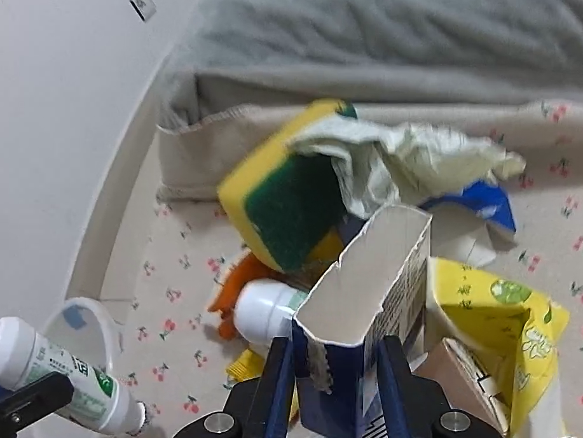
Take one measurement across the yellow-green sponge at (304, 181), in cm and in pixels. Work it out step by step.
Physical size ≈ 5.9 cm
Opposite edges: (268, 138), (337, 222)
Apparent size = √((337 - 268)² + (222 - 138)²) = 109 px
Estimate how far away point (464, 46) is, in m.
0.208
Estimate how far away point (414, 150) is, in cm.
17.6
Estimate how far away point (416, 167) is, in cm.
18.0
